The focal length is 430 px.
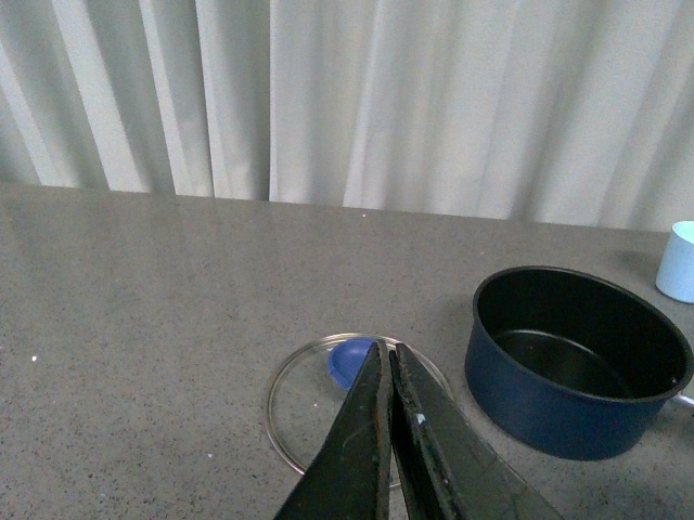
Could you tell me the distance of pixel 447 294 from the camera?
1.773 feet

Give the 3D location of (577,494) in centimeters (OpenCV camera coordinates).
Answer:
(17.5, 17.3, 32.4)

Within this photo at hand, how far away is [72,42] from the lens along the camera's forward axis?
64.1 centimetres

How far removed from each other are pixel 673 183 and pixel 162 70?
80.1 cm

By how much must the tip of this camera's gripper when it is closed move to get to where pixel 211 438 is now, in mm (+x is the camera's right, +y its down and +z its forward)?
(-121, 122, 257)

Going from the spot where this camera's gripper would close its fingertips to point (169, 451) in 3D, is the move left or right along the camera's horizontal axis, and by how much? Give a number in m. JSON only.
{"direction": "left", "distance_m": 0.152}

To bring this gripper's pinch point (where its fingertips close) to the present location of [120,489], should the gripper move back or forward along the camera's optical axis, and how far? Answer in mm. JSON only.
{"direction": "forward", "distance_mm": 219}

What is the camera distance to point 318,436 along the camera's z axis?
1.189 ft

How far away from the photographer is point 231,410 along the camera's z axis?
0.383 m

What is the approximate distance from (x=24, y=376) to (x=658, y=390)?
1.883 feet

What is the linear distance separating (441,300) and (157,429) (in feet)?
1.099

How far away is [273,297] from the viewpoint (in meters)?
0.528

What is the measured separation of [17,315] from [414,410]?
0.572 meters

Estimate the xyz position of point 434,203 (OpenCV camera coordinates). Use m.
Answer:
(0.148, -0.107, 0.731)

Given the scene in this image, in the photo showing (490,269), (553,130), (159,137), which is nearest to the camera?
(490,269)

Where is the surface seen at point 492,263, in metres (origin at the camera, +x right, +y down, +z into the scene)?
(0.204, -0.004, 0.603)

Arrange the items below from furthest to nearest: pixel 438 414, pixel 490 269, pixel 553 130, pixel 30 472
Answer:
pixel 553 130
pixel 490 269
pixel 30 472
pixel 438 414

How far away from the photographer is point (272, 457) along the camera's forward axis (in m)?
0.345

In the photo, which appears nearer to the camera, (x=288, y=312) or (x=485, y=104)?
(x=288, y=312)

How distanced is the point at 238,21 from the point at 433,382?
0.657m

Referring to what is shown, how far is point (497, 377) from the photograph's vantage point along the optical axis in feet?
1.152

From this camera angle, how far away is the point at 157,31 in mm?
598

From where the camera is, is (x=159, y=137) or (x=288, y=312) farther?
(x=159, y=137)

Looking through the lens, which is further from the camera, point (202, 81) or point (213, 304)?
point (202, 81)

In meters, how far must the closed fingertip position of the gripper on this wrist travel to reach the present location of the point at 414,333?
0.384

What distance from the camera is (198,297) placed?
526mm

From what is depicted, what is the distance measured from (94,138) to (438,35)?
583 mm
